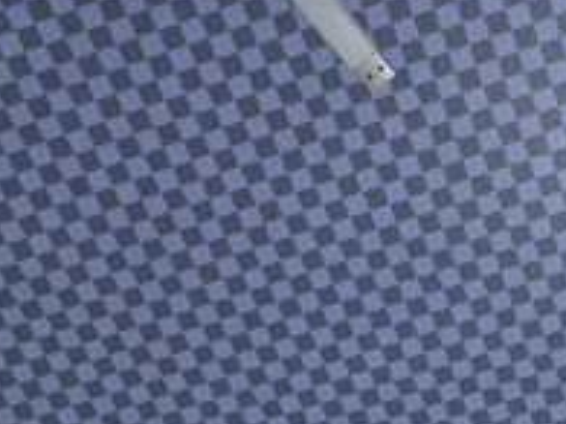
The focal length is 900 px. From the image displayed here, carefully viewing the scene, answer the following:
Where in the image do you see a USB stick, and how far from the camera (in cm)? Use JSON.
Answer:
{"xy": [341, 33], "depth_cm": 34.3}

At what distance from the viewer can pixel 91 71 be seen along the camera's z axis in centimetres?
37.3

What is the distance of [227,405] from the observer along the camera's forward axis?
0.413 metres

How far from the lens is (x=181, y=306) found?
1.314 feet

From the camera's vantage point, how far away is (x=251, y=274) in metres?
0.390
